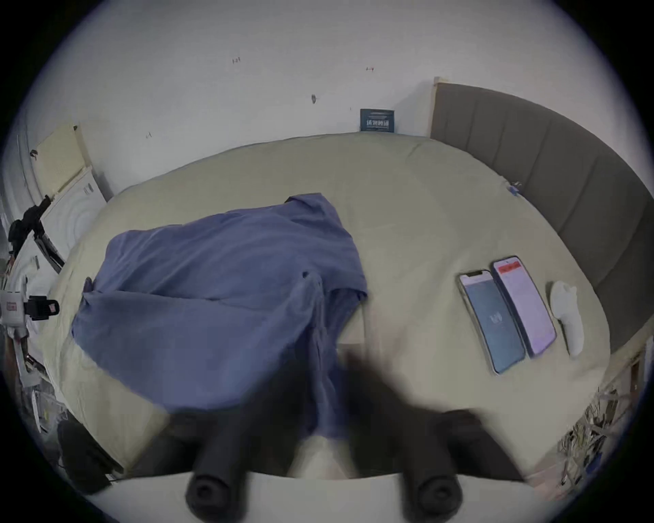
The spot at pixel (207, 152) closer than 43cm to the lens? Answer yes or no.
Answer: no
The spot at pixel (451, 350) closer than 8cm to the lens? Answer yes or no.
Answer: no
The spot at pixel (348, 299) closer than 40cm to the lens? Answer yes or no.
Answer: yes
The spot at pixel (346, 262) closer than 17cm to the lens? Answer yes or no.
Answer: no
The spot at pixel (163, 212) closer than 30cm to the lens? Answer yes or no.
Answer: no
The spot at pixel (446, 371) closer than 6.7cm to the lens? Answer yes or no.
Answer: no
